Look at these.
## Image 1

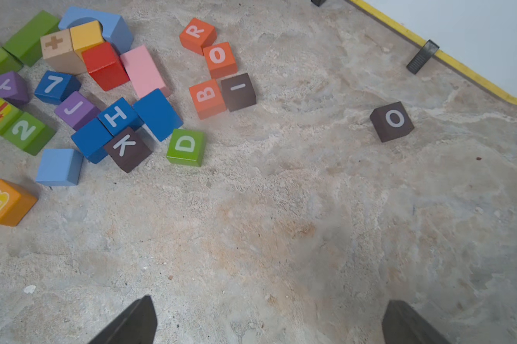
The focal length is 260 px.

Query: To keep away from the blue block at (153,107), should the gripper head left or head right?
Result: Right.
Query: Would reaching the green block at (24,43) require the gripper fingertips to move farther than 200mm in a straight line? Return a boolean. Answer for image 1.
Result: True
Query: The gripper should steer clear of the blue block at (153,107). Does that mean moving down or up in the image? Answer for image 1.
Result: Down.
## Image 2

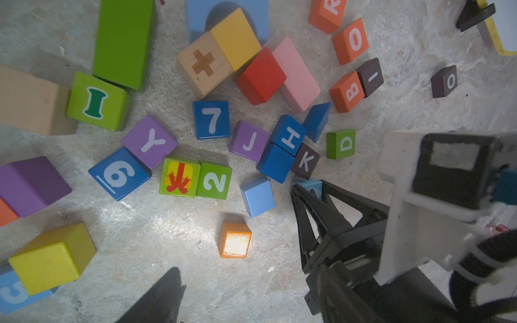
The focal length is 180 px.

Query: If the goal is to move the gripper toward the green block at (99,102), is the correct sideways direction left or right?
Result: Left.
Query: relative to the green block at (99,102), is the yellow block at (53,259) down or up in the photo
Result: Down.
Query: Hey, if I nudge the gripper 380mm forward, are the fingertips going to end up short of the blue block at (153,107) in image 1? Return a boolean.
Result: False
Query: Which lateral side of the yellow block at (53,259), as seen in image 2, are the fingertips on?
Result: Right.
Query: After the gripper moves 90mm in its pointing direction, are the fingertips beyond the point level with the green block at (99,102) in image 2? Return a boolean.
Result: True
